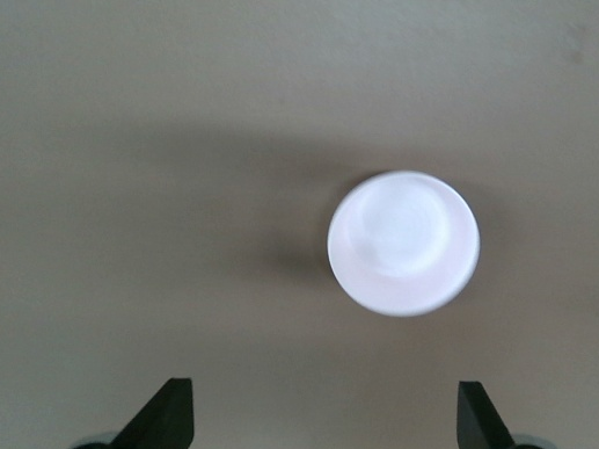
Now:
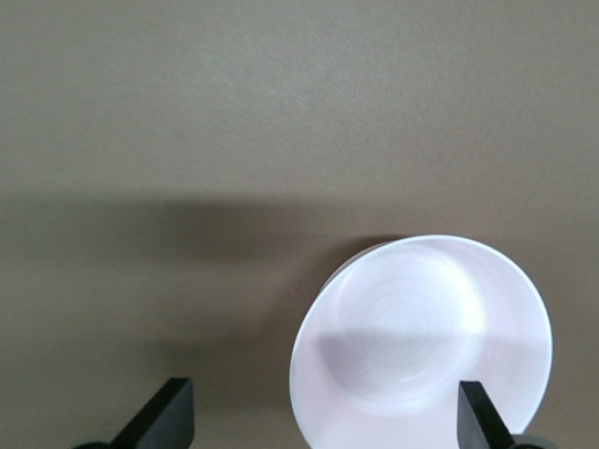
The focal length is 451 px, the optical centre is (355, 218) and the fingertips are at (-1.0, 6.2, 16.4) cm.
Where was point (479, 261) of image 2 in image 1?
[446, 195]
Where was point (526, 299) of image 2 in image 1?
[469, 224]
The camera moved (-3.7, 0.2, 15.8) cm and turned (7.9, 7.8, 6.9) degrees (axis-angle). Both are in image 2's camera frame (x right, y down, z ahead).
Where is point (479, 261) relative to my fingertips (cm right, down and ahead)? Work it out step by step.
In image 1: (446, 195)
Lens distortion: small
With the camera's turn undone = (446, 195) rotated by (-7.9, -7.8, -6.9) degrees = (384, 250)
Shift in x = 384 - 479 = -95 px
Pixels from centre = 384 - 355 = 29 px
Depth = (focal length * move right - pixels from centre * move ahead) / shift = (451 * (-3.7) - 29 * 15.8) / (-95) = (-1668.7 - 458.2) / (-95) = -2126.9 / (-95) = 22.4 cm
Right of the camera = (x - centre x) * depth / focal length = (479 - 355) * 22.4 / 451 = 6.2 cm
Down from the camera = (y - centre y) * depth / focal length = (261 - 218) * 22.4 / 451 = 2.1 cm
Offset = (right, down, depth) - fingertips = (6.2, 2.1, 22.4) - (-1.0, 6.2, 16.4) = (7.2, -4.1, 6.0) cm
Between the fingers? no
